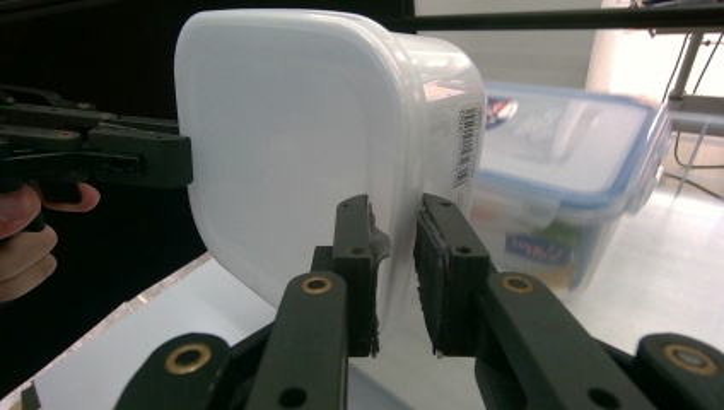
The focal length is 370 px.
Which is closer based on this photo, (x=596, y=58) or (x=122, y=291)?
(x=122, y=291)

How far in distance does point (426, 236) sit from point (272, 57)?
0.083m

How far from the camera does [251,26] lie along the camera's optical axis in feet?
0.414

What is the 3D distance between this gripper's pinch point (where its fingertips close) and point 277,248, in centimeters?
7.4

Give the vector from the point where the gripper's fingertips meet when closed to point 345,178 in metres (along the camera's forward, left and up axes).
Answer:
(0.011, 0.014, 0.015)

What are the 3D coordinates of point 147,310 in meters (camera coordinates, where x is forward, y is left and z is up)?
(0.516, 0.299, -0.148)

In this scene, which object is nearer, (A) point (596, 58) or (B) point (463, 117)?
(B) point (463, 117)

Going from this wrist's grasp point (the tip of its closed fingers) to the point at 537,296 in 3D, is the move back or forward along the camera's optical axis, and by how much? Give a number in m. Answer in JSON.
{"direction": "back", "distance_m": 0.048}

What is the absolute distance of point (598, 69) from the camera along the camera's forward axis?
1.519 meters

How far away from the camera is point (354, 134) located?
111mm

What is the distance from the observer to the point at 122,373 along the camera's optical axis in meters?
0.435

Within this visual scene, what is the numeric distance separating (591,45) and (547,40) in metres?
0.151

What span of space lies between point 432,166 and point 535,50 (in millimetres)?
1591

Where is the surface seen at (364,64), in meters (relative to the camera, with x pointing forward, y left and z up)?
(0.097, -0.001, 0.037)

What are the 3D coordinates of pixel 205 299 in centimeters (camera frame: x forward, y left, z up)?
(51.4, 21.6, -13.2)

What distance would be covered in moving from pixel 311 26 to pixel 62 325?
1355 millimetres

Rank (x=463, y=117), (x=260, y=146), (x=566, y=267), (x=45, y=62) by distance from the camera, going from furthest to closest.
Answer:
(x=45, y=62), (x=566, y=267), (x=260, y=146), (x=463, y=117)

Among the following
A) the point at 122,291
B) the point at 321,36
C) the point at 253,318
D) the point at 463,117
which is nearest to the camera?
the point at 321,36

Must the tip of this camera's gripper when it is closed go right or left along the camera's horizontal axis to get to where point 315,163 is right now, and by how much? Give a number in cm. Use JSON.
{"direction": "left", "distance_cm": 2.6}

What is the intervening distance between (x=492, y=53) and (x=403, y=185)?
5.408 feet

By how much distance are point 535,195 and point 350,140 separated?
0.092m

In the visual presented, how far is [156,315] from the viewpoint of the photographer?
0.505m

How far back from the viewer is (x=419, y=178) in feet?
0.329

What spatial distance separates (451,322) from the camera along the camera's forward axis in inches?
2.99

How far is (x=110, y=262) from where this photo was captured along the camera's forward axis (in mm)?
1111

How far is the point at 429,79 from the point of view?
106 mm

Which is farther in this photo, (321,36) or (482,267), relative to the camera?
(321,36)
